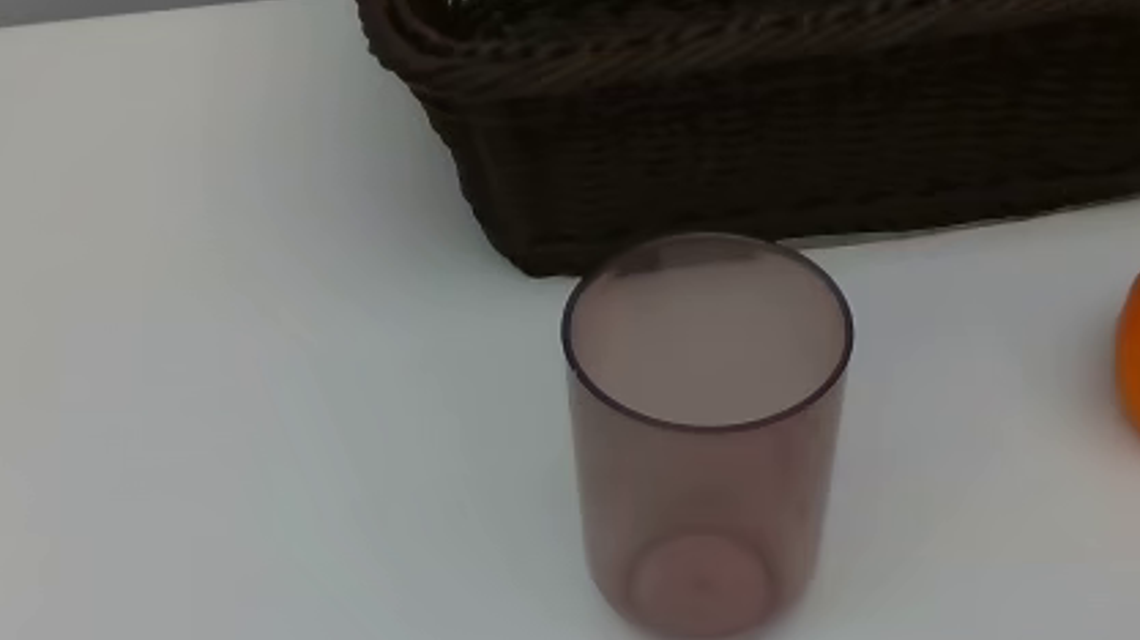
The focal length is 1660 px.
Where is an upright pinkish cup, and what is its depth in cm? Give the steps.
Location: (709, 452)
Edge pixels: (572, 441), (835, 441)
Size in pixels = 835 - 572 = 263 px
True size ≈ 6.4 cm
Distance = focal length · true size / size in pixels = 1660 · 6.4 / 263 = 40.4 cm
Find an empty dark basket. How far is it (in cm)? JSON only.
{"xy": [859, 110], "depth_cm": 50.5}
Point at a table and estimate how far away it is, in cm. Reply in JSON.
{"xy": [124, 523], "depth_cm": 49.4}
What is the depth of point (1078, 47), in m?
0.496
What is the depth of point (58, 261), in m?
0.570
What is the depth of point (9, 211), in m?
0.588
